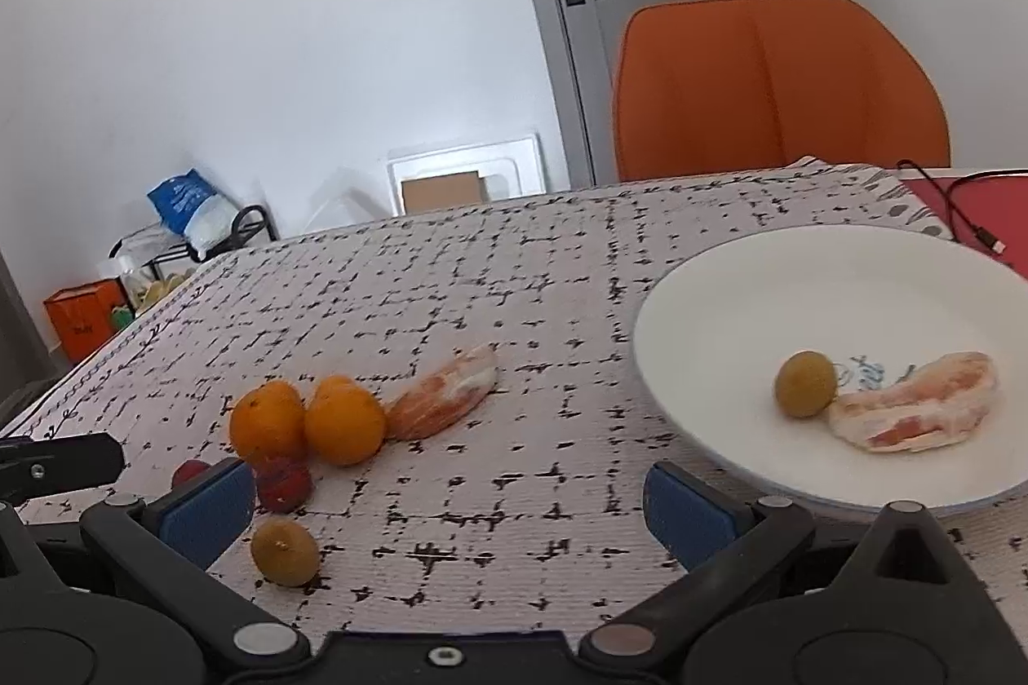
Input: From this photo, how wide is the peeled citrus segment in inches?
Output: 1.0 inches.
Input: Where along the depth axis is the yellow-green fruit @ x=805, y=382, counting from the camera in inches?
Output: 8.1 inches.
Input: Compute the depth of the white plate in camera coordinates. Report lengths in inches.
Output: 10.8 inches.
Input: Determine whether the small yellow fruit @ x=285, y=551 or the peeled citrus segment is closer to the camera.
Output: The small yellow fruit.
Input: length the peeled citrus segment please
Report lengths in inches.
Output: 2.4 inches.
